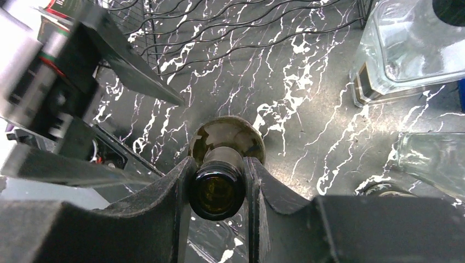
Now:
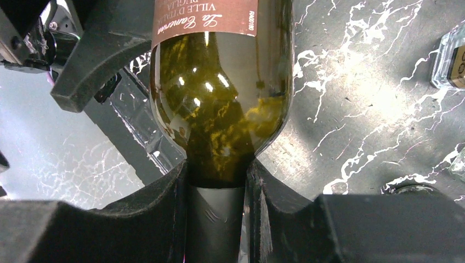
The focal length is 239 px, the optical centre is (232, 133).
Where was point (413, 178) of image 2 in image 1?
[373, 180]
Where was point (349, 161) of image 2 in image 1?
[320, 180]
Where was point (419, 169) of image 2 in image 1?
[374, 171]
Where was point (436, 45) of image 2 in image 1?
[348, 79]
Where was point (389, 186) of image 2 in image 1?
[357, 191]
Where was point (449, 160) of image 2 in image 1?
[393, 158]
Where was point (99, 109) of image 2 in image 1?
[113, 190]
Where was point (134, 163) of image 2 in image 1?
hidden
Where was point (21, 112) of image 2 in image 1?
hidden
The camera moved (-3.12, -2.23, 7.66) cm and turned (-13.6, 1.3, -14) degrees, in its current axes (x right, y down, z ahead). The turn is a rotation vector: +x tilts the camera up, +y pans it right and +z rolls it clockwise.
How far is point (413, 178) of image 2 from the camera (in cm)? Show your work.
In image 1: (373, 180)
Lens distortion: small
With the camera's turn undone = (373, 180) rotated by (13.6, -1.3, 14) degrees = (353, 153)
Parallax in x = 353 - 413 = -60 px
Pixels from centre = 353 - 232 = 121 px
Depth = (focal length * move right - pixels from centre * move ahead) / parallax = (239 * (-3.12) - 121 * 7.66) / (-60) = (-745.68 - 926.86) / (-60) = -1672.54 / (-60) = 27.9 cm
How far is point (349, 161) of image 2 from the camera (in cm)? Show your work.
In image 1: (320, 180)
Lens distortion: small
With the camera's turn undone = (320, 180) rotated by (13.6, -1.3, 14) degrees = (305, 142)
Parallax in x = 305 - 349 = -44 px
Pixels from centre = 305 - 232 = 73 px
Depth = (focal length * move right - pixels from centre * move ahead) / parallax = (239 * (-3.12) - 73 * 7.66) / (-44) = (-745.68 - 559.18) / (-44) = -1304.86 / (-44) = 29.7 cm
